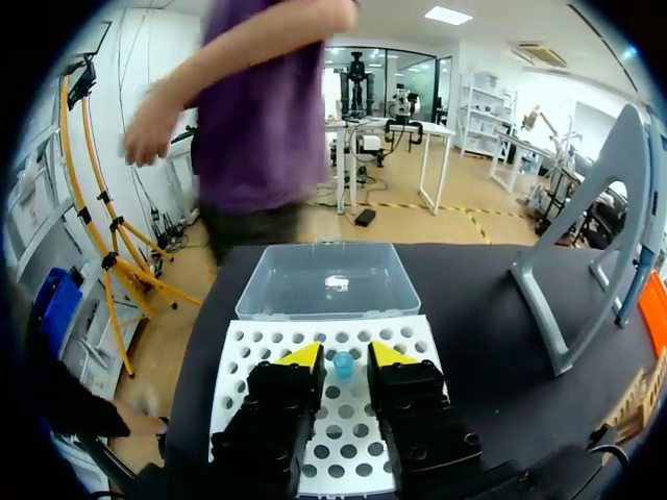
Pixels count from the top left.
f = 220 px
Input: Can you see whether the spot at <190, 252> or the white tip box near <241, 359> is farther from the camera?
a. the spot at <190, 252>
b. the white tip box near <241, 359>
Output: a. the spot at <190, 252>
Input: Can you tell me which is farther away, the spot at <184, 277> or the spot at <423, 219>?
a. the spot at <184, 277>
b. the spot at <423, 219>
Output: b. the spot at <423, 219>
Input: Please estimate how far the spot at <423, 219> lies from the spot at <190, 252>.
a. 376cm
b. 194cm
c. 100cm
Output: b. 194cm
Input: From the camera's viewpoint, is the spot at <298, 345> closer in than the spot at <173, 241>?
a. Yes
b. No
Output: a. Yes
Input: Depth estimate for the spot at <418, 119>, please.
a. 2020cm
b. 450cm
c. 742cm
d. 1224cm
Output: b. 450cm
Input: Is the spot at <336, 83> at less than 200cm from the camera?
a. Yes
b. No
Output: b. No
